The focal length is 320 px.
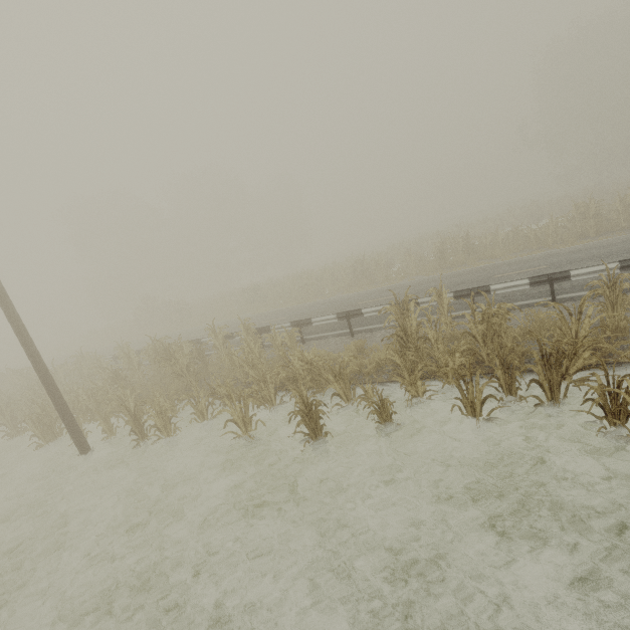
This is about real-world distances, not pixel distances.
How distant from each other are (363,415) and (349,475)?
6.26ft

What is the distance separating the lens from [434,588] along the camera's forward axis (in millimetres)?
3969

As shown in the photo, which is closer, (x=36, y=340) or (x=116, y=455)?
(x=116, y=455)

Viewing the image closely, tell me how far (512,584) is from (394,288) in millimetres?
13680

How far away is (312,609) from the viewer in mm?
4132

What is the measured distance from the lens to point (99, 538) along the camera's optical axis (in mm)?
6488

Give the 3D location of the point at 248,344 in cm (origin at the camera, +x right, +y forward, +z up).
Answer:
(-200, 969, -88)

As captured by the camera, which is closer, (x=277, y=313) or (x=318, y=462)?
(x=318, y=462)

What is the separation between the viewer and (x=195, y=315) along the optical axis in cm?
2956

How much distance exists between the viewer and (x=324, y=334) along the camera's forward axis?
12.6 metres

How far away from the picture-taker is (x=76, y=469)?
9421 millimetres

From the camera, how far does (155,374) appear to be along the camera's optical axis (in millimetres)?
13210

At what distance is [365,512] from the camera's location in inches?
209

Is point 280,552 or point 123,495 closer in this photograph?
point 280,552

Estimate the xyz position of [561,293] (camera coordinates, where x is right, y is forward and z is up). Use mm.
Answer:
(7192, 9420, 619)

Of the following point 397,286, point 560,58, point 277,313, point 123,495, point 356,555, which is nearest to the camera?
point 356,555

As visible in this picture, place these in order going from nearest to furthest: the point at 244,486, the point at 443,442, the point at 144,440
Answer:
1. the point at 443,442
2. the point at 244,486
3. the point at 144,440

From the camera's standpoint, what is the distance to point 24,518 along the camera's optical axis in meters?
7.79

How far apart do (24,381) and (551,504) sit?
2130cm

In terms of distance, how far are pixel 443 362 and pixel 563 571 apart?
360cm

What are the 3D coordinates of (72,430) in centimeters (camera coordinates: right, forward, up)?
(-691, 916, -329)
